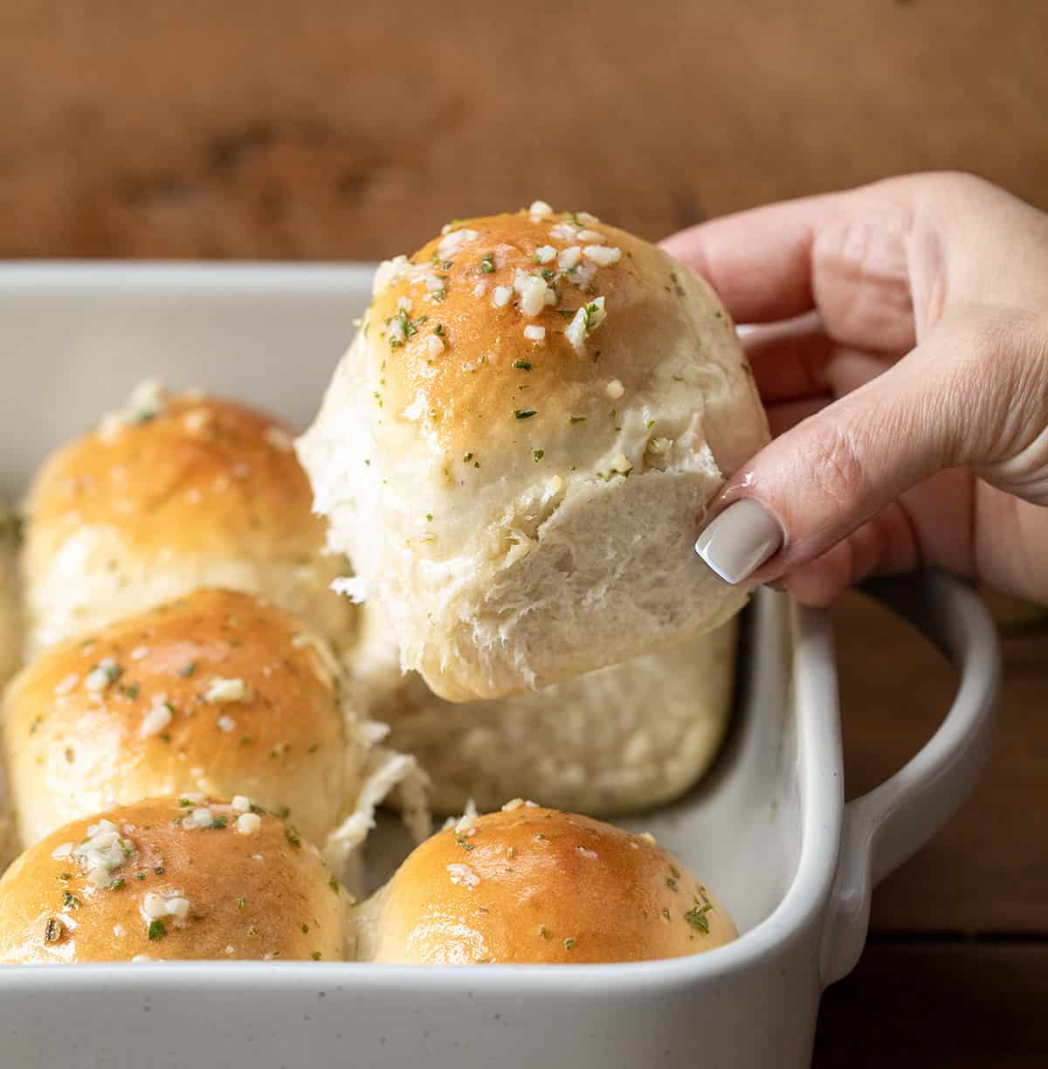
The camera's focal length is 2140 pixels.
Give me the range from the camera to the dinner roll at (534, 452). Use cm. A rough figure will do. Spell it out.
thirty-three centimetres
Could you check if the dish handle at (927, 771) is closer to the camera than 20 centimetres? Return a boolean.
false
Camera distance of point (597, 796) (cm)? A rough figure will do. Spell it out.
forty centimetres
Check if point (279, 777) is closer to camera than point (893, 531). Return a boolean.
true
I'd like the distance from the camera to point (709, 713). Use cm. A rough figure will do. Spell it out.
forty centimetres
